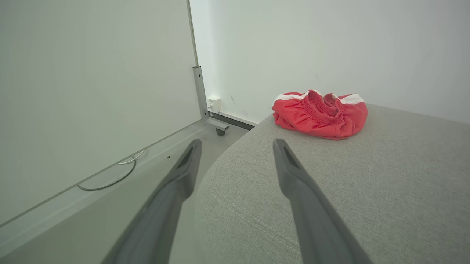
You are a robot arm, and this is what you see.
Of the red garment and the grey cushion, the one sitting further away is the red garment.
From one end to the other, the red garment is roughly 0.185 m.
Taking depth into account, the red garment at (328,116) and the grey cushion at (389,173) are 0.147 m apart.
